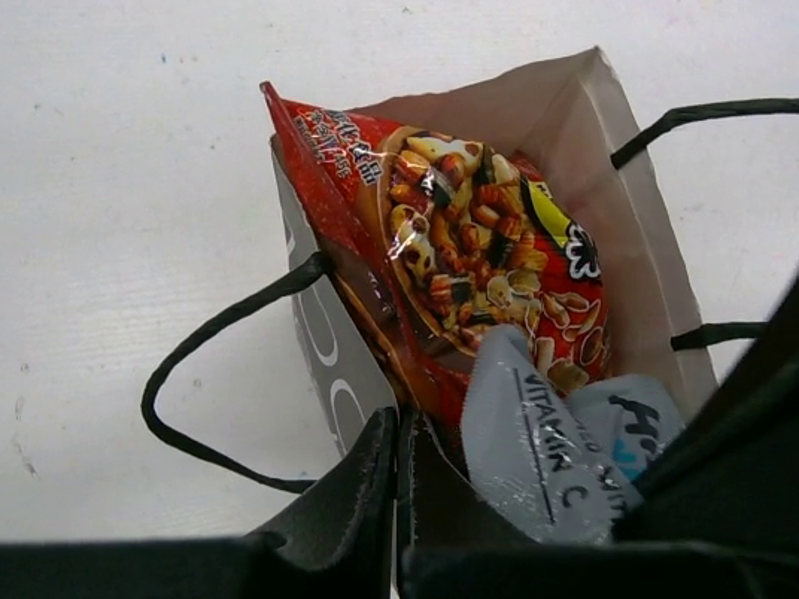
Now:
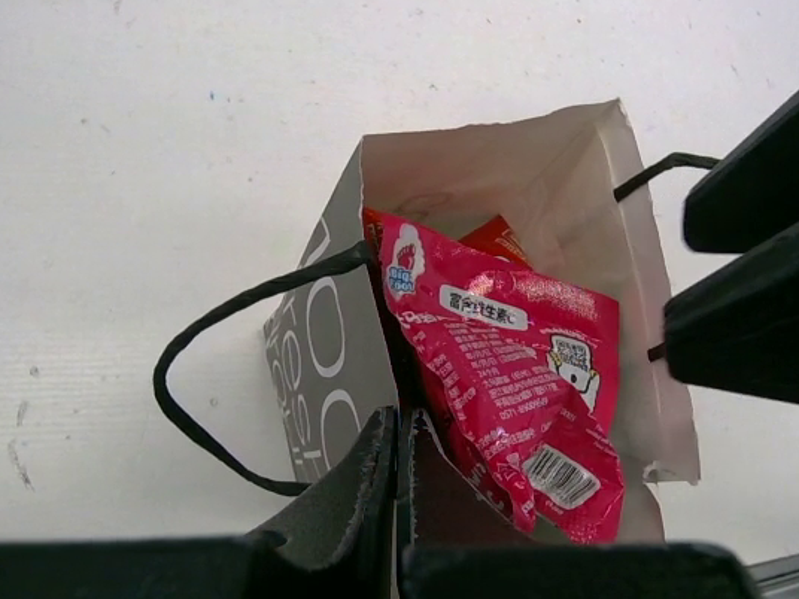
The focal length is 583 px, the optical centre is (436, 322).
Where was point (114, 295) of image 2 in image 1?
[89, 285]
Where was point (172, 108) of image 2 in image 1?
[124, 78]
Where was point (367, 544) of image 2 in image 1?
on the gripper
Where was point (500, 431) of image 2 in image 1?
moved
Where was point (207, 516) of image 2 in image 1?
[203, 492]
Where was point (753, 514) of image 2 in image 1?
hidden
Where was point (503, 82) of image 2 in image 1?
out of view
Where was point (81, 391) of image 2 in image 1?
[70, 382]
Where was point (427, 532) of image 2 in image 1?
on the gripper
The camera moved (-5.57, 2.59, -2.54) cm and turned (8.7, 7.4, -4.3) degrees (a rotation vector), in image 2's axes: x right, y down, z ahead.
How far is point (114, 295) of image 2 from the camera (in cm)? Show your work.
Match in image 1: (89, 285)
Lens distortion: small
Corrected for the turn = (89, 285) rotated by (-8.7, -7.4, 4.3) degrees = (-21, 343)
Parallax in x = -21 - 114 = -135 px
Pixels from centre = -21 - 436 = -457 px
Depth = (focal length * move right - pixels from centre * move ahead) / parallax = (583 * (-5.57) - (-457) * (-2.54)) / (-135) = (-3247.31 - 1160.78) / (-135) = -4408.09 / (-135) = 32.7 cm
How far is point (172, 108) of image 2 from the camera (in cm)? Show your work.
Match in image 1: (124, 78)
Lens distortion: small
Corrected for the turn = (124, 78) rotated by (-8.7, -7.4, 4.3) degrees = (58, 136)
Parallax in x = 58 - 172 = -114 px
Pixels from centre = 58 - 436 = -378 px
Depth = (focal length * move right - pixels from centre * move ahead) / parallax = (583 * (-5.57) - (-378) * (-2.54)) / (-114) = (-3247.31 - 960.12) / (-114) = -4207.43 / (-114) = 36.9 cm
